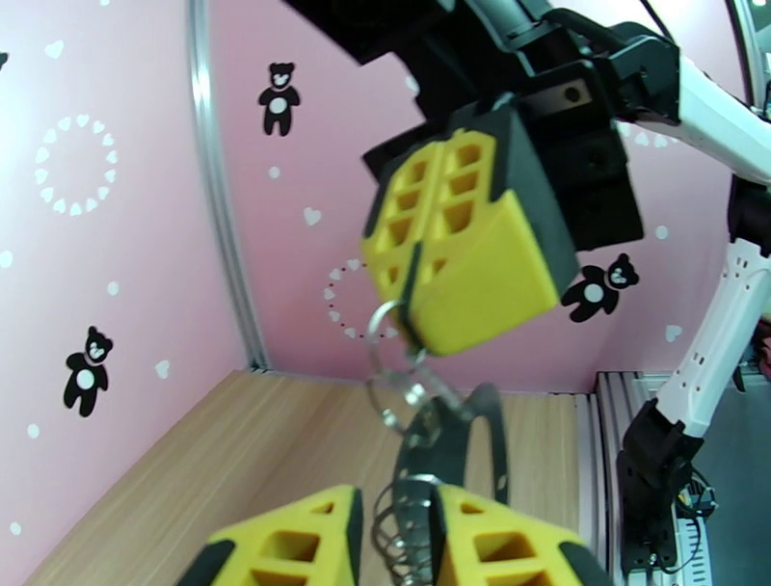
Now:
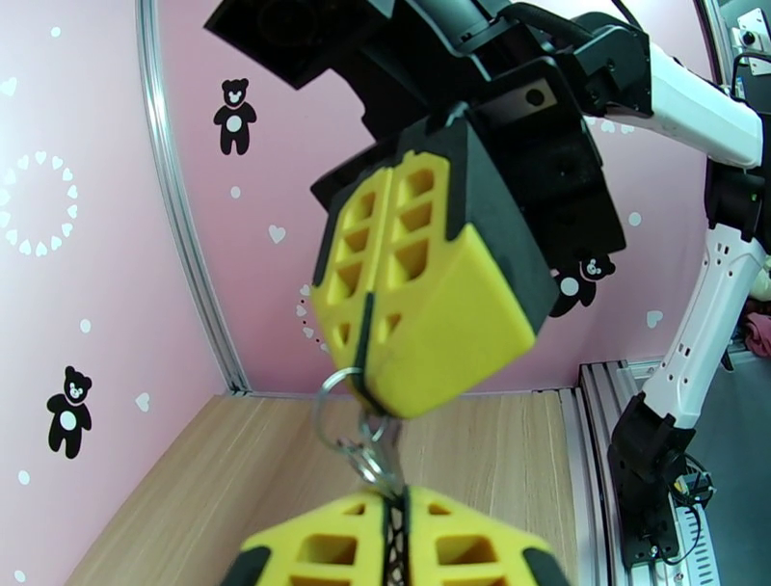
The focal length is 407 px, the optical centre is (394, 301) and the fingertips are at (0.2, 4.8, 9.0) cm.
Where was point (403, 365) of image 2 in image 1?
[444, 304]
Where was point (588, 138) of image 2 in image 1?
[617, 135]
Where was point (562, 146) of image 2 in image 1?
[593, 139]
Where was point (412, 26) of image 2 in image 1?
[466, 21]
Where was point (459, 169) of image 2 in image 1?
[503, 145]
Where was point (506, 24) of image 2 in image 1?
[549, 27]
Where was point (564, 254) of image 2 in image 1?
[588, 239]
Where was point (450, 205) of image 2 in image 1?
[494, 174]
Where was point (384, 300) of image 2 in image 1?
[430, 248]
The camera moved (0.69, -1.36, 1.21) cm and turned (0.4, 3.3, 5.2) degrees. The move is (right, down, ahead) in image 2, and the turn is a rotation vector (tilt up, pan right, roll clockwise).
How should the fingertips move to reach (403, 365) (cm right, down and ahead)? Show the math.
In image 1: (444, 304)
Lens distortion: small
With the camera's turn undone = (444, 304) rotated by (-0.4, -3.3, -5.2) degrees = (421, 303)
Disparity in y = 303 - 365 = -62 px
Pixels from centre = 303 - 301 = 2 px
Depth = (focal length × move down - pixels from centre × move ahead) / disparity = (407 × (-1.36) - 2 × 1.21) / (-62) = (-553.52 - 2.42) / (-62) = -555.94 / (-62) = 9.0 cm
Right of the camera = (x - centre x) × depth / focal length = (403 - 394) × 9.0 / 407 = 0.2 cm
Down from the camera = (y - centre y) × depth / focal length = (365 - 301) × 9.0 / 407 = 1.4 cm
From the fingertips = (right, down, depth) - fingertips = (0.2, 1.4, 9.0) - (0.2, 4.8, 9.0) = (0.0, -3.4, 0.0) cm
Would closing now pinch that exact spot? no
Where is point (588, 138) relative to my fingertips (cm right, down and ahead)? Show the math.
In image 1: (617, 135)
Lens distortion: too large to triangulate
Depth ≈ 11.0 cm
Right of the camera ≈ 6.2 cm
Down from the camera ≈ -5.2 cm
From the fingertips = (right, down, depth) - fingertips = (6.2, -5.2, 11.0) - (0.2, 4.8, 9.0) = (6.0, -10.0, 2.0) cm
Would closing now pinch that exact spot? no
